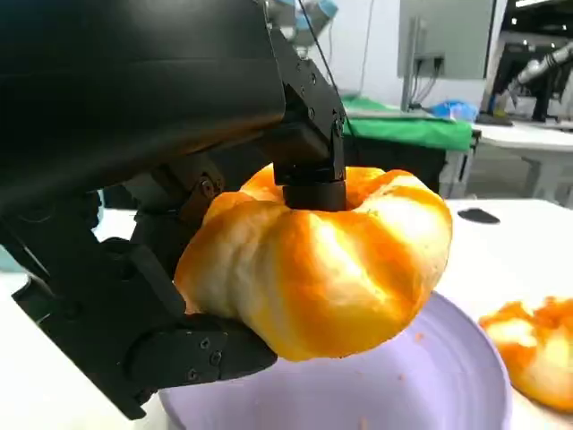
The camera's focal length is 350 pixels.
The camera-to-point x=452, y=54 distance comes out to one hundred twenty-six centimetres.
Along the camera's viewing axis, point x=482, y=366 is twenty centimetres out.
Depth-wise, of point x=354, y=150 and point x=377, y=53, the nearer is point x=354, y=150.
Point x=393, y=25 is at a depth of two hundred seven centimetres.
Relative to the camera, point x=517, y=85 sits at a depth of one hundred ninety-nine centimetres.
